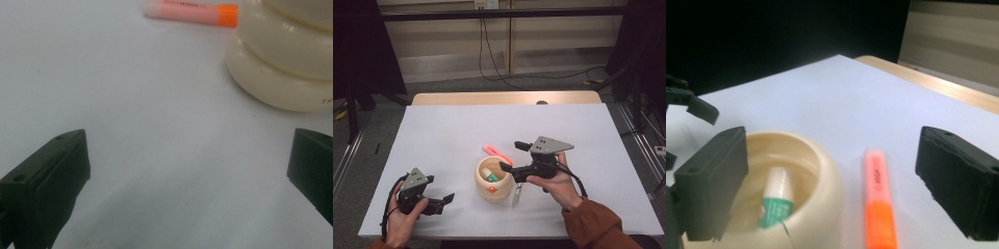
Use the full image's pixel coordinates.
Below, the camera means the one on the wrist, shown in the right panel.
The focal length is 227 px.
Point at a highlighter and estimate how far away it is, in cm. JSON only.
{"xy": [878, 203], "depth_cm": 20.9}
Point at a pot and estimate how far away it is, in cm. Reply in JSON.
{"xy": [811, 171], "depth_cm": 17.1}
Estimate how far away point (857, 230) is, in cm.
20.3
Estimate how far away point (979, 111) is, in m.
0.341
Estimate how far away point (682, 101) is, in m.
0.288
